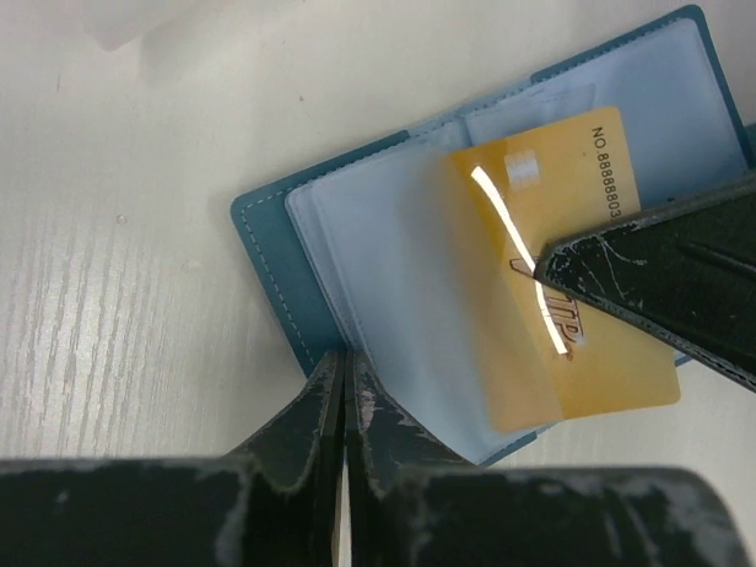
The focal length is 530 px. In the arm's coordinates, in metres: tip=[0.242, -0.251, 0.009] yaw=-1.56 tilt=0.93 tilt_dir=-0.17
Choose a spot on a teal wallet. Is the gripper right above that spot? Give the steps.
Teal wallet: at (318, 221)
Going straight down, the gripper lands at: (339, 360)
Gap right in the picture: about -0.007 m
Gap up in the picture: about 0.039 m
Picture right, in the arm's axes = (cos(yaw), sin(yaw)) = (cos(-1.56), sin(-1.56)) = (0.011, -1.000)
Picture up, in the arm's axes = (-sin(yaw), cos(yaw)) = (1.000, 0.011)
Move = gap right * picture right + gap up * picture up = -0.007 * (0.011, -1.000) + 0.039 * (1.000, 0.011) = (0.039, 0.007) m
New position = tip + move = (0.242, -0.251) + (0.039, 0.007) = (0.281, -0.244) m
Distance to move = sqrt(0.039^2 + 0.007^2) = 0.040 m
Lined up (within 0.02 m)? 0.040 >= 0.02, so no
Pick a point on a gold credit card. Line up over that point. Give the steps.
Gold credit card: at (571, 365)
Going straight down, the gripper lands at: (339, 360)
Gap right in the picture: about 0.067 m
Gap up in the picture: about -0.003 m
Picture right, in the arm's axes = (cos(yaw), sin(yaw)) = (cos(-1.56), sin(-1.56)) = (0.011, -1.000)
Picture up, in the arm's axes = (-sin(yaw), cos(yaw)) = (1.000, 0.011)
Move = gap right * picture right + gap up * picture up = 0.067 * (0.011, -1.000) + (-0.003) * (1.000, 0.011) = (-0.002, -0.067) m
New position = tip + move = (0.242, -0.251) + (-0.002, -0.067) = (0.240, -0.318) m
Distance to move = sqrt((-0.002)^2 + (-0.067)^2) = 0.067 m
Lined up before moving (within 0.02 m)? 0.067 >= 0.02, so no
